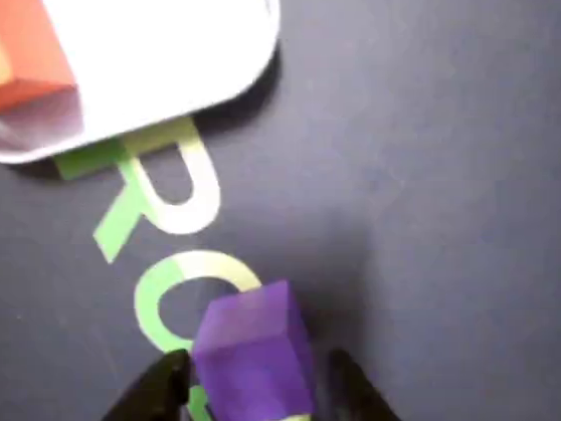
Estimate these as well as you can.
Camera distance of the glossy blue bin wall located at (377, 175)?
The camera can't see the glossy blue bin wall from here.
